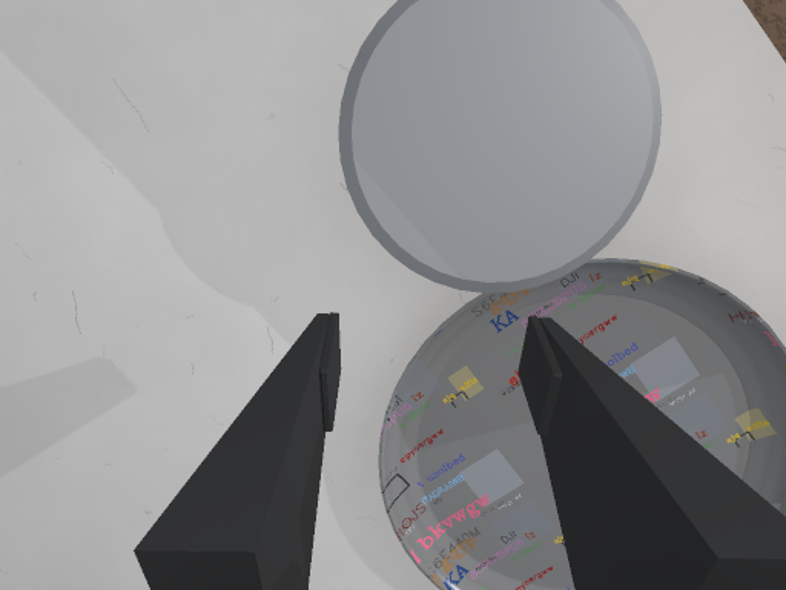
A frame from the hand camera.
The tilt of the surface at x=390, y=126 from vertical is 90°.
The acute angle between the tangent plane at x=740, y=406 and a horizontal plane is 1°.
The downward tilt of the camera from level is 76°.
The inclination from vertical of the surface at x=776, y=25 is 0°.
